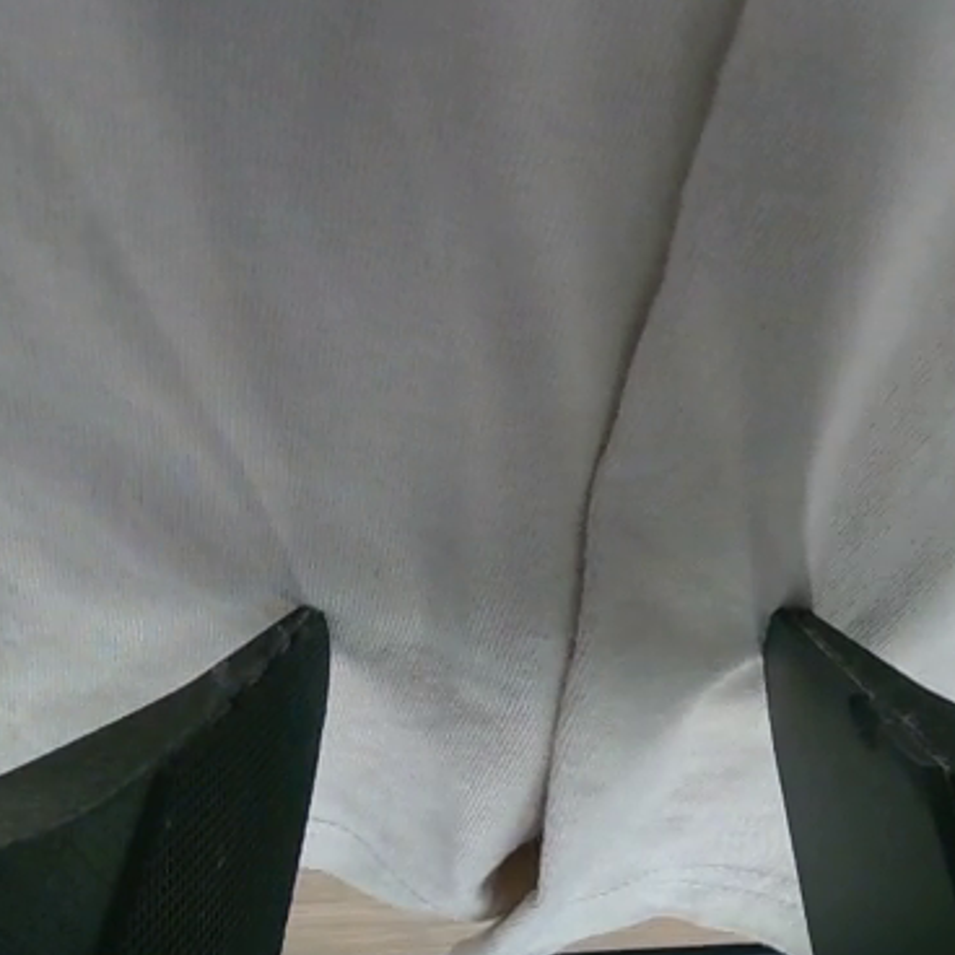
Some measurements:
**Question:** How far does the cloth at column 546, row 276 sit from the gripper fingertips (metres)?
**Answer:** 0.061 m

